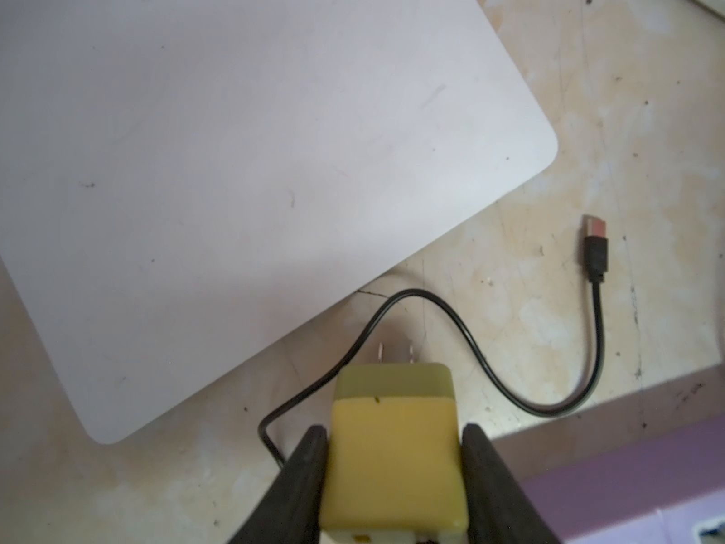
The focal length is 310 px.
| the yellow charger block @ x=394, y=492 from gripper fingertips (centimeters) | 1.5 |
